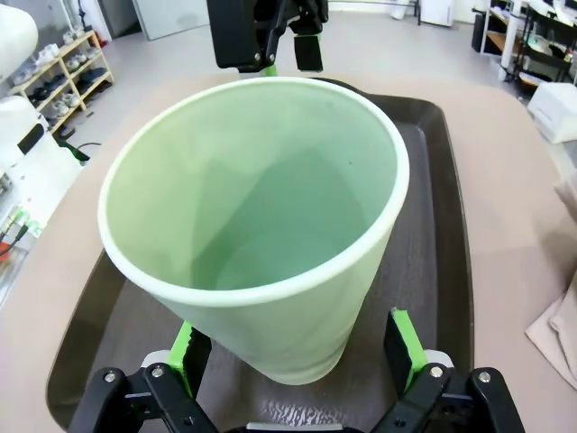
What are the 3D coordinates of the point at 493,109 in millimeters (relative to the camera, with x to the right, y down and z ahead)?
(261, -149, 352)

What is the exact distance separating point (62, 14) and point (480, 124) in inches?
134.12

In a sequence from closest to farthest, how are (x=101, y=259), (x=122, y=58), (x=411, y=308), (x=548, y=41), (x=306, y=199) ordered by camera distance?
(x=306, y=199)
(x=411, y=308)
(x=101, y=259)
(x=548, y=41)
(x=122, y=58)

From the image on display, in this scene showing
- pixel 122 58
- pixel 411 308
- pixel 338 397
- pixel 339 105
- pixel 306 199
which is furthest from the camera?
pixel 122 58

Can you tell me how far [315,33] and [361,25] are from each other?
3095 millimetres

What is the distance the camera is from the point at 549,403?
0.497 ft

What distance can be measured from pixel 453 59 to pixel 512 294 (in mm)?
2654

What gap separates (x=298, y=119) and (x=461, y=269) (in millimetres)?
159

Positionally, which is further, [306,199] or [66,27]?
[66,27]

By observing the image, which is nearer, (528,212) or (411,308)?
(411,308)

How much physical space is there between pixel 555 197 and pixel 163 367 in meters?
0.359

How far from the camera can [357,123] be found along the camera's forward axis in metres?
0.102

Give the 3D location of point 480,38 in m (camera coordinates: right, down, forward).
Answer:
(1.613, -1.592, 2.158)

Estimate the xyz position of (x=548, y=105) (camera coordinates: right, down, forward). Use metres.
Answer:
(1.500, -0.692, 1.409)

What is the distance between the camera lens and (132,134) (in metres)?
0.402

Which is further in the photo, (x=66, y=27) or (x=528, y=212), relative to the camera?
(x=66, y=27)

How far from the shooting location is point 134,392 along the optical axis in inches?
3.30

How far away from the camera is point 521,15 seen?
1494 mm

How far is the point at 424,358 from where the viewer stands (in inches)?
3.88

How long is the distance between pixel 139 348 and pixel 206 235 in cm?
14.4

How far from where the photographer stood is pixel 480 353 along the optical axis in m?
0.186

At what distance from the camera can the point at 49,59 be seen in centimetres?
184.7

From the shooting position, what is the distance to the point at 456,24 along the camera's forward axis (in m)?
2.731
